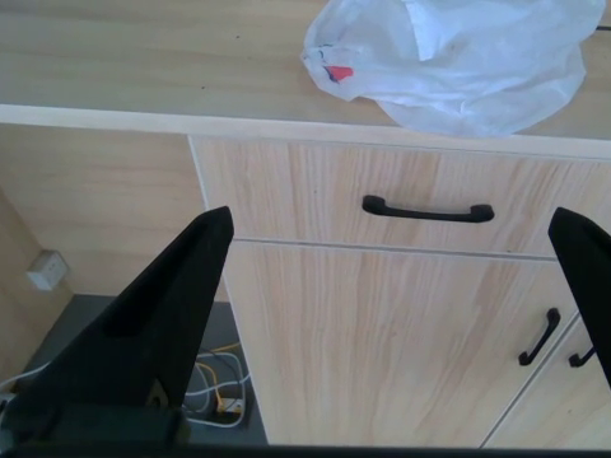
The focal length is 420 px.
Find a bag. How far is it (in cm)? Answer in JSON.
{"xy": [467, 57], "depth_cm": 29.3}
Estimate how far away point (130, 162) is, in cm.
91.1
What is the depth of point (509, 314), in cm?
52.6
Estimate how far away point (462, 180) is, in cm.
38.4
